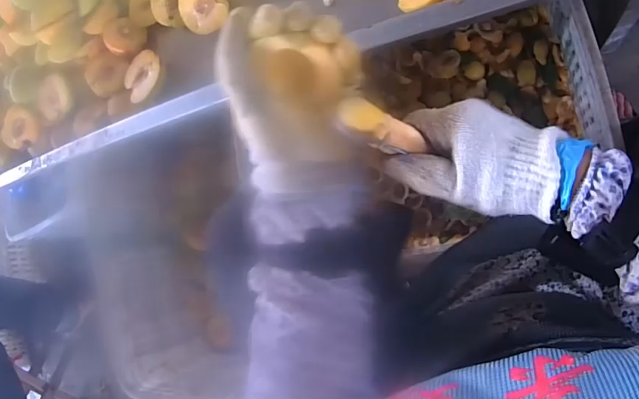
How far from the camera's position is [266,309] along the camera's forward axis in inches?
12.41

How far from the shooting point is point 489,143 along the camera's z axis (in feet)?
0.895

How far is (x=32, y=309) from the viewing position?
1.364 m

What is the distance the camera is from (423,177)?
293 millimetres

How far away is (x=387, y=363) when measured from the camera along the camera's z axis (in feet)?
1.010

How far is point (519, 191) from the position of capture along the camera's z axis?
0.265m

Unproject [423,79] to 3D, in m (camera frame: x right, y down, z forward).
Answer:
(0.147, -0.168, 0.614)

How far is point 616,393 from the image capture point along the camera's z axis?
0.186 metres

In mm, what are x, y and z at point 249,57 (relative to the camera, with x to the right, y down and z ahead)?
(-47, -92, 288)

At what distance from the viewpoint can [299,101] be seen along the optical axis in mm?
297

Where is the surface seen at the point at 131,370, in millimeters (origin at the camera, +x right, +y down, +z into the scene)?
(-350, 333, 764)

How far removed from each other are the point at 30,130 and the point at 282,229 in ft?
1.483

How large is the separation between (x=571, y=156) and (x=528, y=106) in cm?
37.0

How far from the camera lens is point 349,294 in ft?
1.016
